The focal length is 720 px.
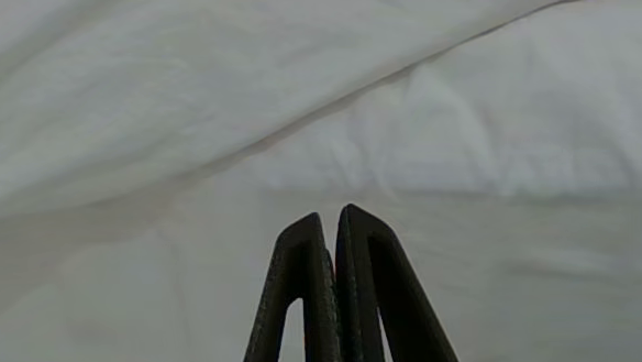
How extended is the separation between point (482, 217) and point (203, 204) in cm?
15.8

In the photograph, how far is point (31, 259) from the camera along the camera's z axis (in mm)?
447

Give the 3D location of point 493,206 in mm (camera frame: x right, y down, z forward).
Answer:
(95, 15, 404)

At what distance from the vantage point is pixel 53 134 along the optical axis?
0.371 m

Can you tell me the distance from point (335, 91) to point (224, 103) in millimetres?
63

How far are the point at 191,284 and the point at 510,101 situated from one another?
215mm

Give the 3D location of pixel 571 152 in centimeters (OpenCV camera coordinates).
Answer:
(13.6, -1.5, 40.4)

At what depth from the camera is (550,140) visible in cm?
40.7

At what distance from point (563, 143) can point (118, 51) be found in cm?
24.4

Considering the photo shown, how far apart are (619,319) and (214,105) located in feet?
0.859

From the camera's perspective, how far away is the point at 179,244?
0.427 metres

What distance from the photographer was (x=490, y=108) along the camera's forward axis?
415 millimetres

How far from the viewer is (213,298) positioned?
438 mm

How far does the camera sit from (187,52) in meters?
0.382

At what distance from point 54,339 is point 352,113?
259mm

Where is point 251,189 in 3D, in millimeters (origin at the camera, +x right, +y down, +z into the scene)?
(-40, 5, 409)

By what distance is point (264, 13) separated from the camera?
0.393 meters

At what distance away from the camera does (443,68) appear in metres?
0.426
